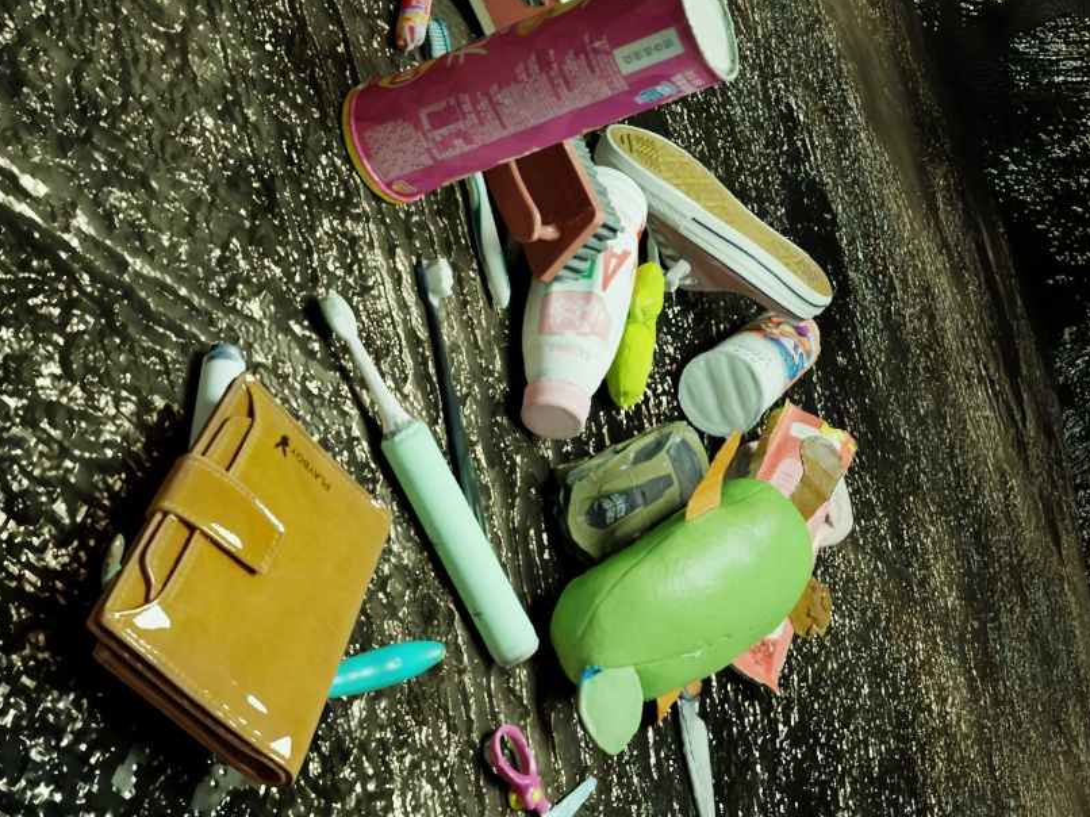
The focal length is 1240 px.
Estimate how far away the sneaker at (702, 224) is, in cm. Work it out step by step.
Edge pixels: (600, 133), (816, 315)
Real span across the view ≈ 23.0 cm
Span in the image = √((816 - 600)² + (315 - 133)²) = 282 px
Depth = focal length · real span / span in the image = 1240 · 23.0 / 282 = 101.1 cm
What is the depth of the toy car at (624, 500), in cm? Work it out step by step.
Edge pixels: (561, 520), (709, 458)
Real span across the view ≈ 10.5 cm
Span in the image = √((709 - 561)² + (520 - 458)²) = 160 px
Depth = focal length · real span / span in the image = 1240 · 10.5 / 160 = 81.4 cm
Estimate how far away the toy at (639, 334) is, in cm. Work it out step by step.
Edge pixels: (659, 264), (619, 407)
Real span across the view ≈ 10.4 cm
Span in the image = √((659 - 619)² + (407 - 264)²) = 148 px
Depth = focal length · real span / span in the image = 1240 · 10.4 / 148 = 87.1 cm
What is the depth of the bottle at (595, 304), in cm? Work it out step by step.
Edge pixels: (611, 167), (544, 437)
Real span across the view ≈ 18.3 cm
Span in the image = √((611 - 544)² + (437 - 167)²) = 278 px
Depth = focal length · real span / span in the image = 1240 · 18.3 / 278 = 81.6 cm
